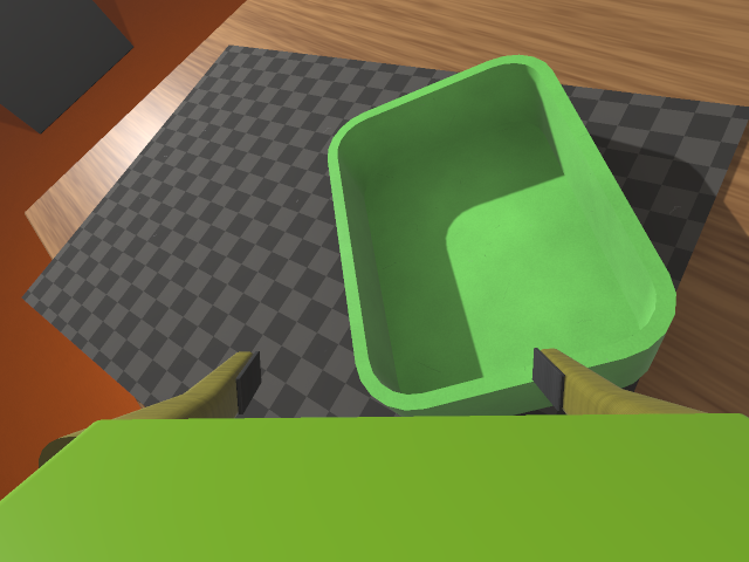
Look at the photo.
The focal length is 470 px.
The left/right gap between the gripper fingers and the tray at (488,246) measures 5.0 cm to the right.
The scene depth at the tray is 23.5 cm.
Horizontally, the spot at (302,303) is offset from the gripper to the left.
